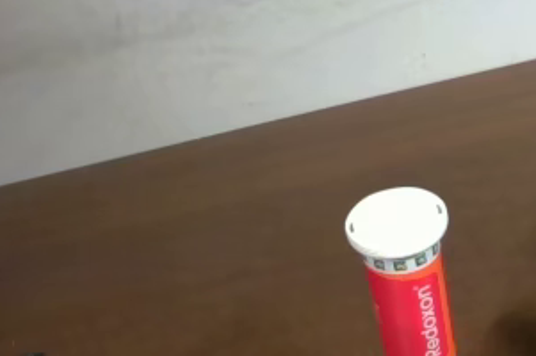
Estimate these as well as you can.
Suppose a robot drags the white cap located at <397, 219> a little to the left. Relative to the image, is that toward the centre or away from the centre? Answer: toward the centre
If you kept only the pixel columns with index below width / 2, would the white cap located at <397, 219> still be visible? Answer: no
